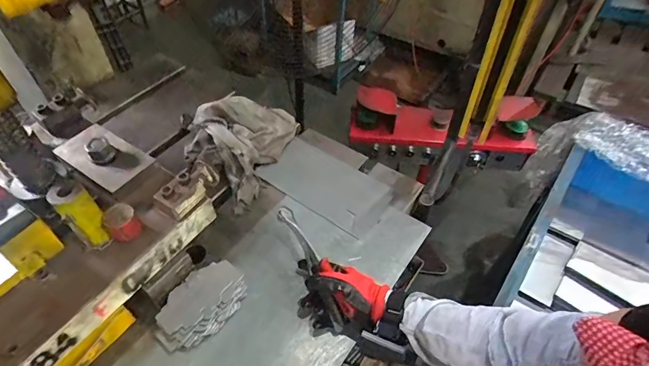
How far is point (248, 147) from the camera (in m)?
0.75
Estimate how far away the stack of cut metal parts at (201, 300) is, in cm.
58.8
